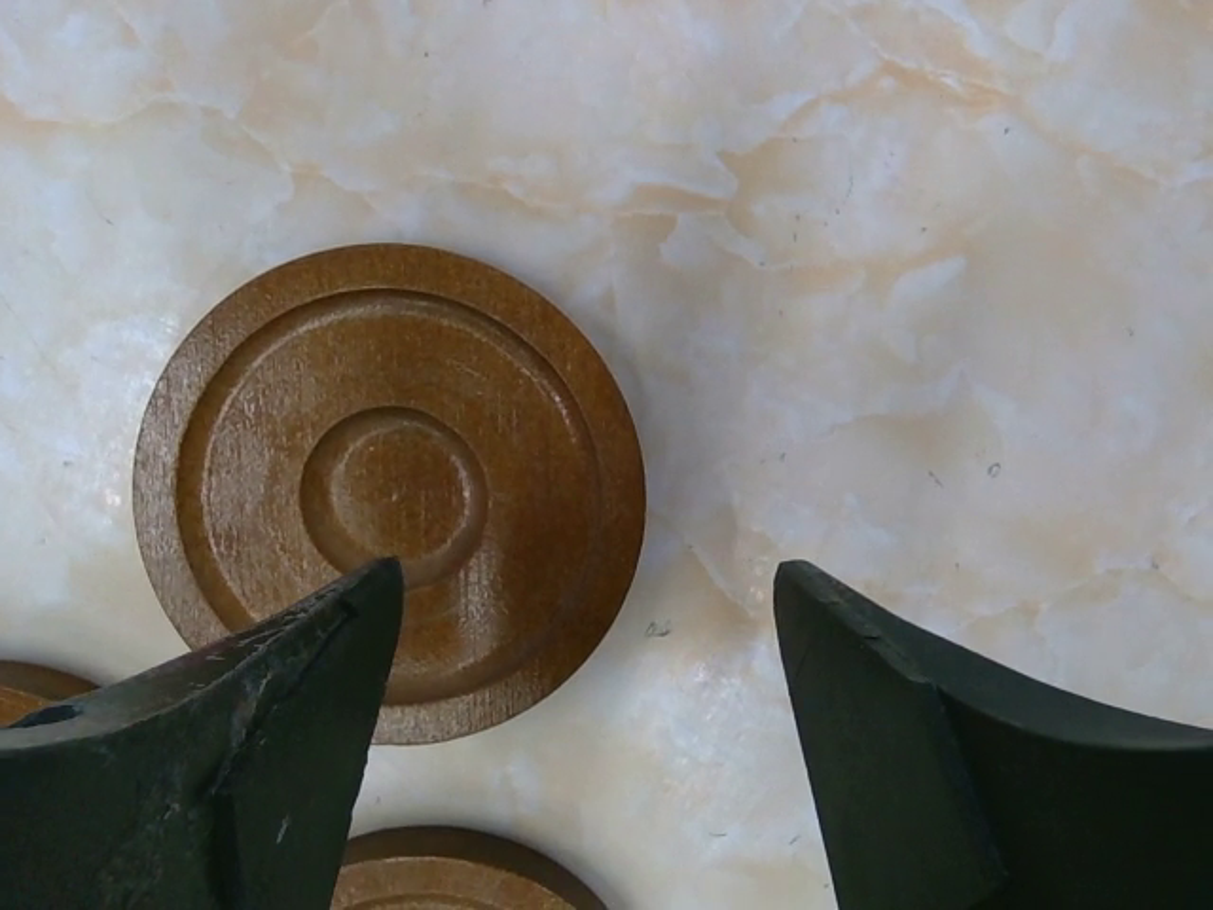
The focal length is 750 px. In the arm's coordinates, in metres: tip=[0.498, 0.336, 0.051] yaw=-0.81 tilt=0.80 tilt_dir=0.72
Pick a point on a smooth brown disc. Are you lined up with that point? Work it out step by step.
Smooth brown disc: pixel (389, 399)
Spot straight below the gripper: (585, 546)
Error right in the image ≈ -0.043 m
Error up in the image ≈ 0.032 m
Image right, in the arm's axes = (cos(yaw), sin(yaw)) = (cos(-0.81), sin(-0.81)) = (0.689, -0.724)
Image up, in the arm's axes = (-sin(yaw), cos(yaw)) = (0.724, 0.689)
Move = error right × image right + error up × image up = -0.043 × (0.689, -0.724) + 0.032 × (0.724, 0.689) = (-0.006, 0.053) m
New position = tip + move = (0.498, 0.336) + (-0.006, 0.053) = (0.492, 0.389) m
Length of the move = √((-0.006)² + 0.053²) = 0.053 m
Lined up (within 0.02 m)? 0.053 ≥ 0.02, so no
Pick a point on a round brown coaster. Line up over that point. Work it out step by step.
Round brown coaster: pixel (31, 687)
Spot straight below the gripper: (585, 546)
Error right in the image ≈ -0.124 m
Error up in the image ≈ -0.033 m
Image right, in the arm's axes = (cos(yaw), sin(yaw)) = (cos(-0.81), sin(-0.81)) = (0.689, -0.724)
Image up, in the arm's axes = (-sin(yaw), cos(yaw)) = (0.724, 0.689)
Move = error right × image right + error up × image up = -0.124 × (0.689, -0.724) + (-0.033) × (0.724, 0.689) = (-0.109, 0.067) m
New position = tip + move = (0.498, 0.336) + (-0.109, 0.067) = (0.389, 0.403) m
Length of the move = √((-0.109)² + 0.067²) = 0.128 m
Lined up already (within 0.02 m)? 0.128 ≥ 0.02, so no
